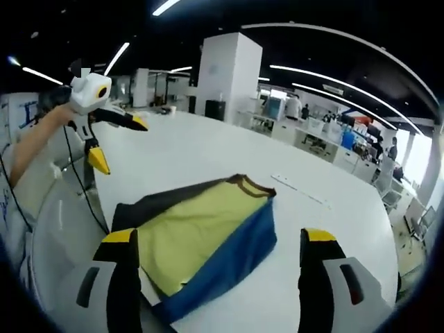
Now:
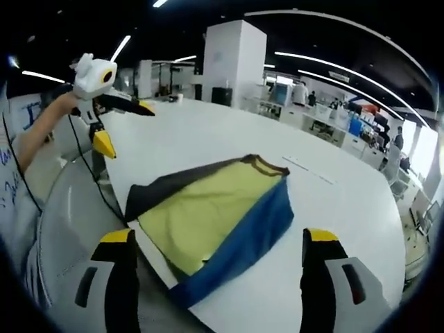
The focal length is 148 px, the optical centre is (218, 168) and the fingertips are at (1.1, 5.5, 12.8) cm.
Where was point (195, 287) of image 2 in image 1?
[175, 307]
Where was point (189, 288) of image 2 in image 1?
[168, 307]
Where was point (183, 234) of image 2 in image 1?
[166, 256]
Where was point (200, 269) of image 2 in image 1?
[179, 291]
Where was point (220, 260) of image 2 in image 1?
[201, 282]
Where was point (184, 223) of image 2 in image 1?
[168, 244]
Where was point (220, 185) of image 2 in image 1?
[205, 207]
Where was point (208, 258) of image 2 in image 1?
[187, 281]
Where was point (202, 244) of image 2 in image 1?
[183, 266]
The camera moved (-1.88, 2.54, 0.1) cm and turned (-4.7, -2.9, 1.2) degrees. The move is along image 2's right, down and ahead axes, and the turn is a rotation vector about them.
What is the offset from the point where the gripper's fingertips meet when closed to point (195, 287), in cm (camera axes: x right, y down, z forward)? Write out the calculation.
In image 1: (175, 307)
Lens distortion: too large to triangulate
Estimated depth ~ 15.0 cm
Right of the camera ~ -3.1 cm
Down from the camera ~ 16.0 cm
From the fingertips = (right, down, depth) - fingertips = (-3.1, 16.0, 15.0) - (1.1, 5.5, 12.8) = (-4.2, 10.5, 2.2) cm
Is that point where the fingertips would close? no
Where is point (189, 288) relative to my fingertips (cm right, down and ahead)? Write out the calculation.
In image 1: (168, 307)
Lens distortion: too large to triangulate
Estimated depth ~ 14.6 cm
Right of the camera ~ -4.0 cm
Down from the camera ~ 15.9 cm
From the fingertips = (right, down, depth) - fingertips = (-4.0, 15.9, 14.6) - (1.1, 5.5, 12.8) = (-5.1, 10.4, 1.8) cm
Is that point where the fingertips would close? no
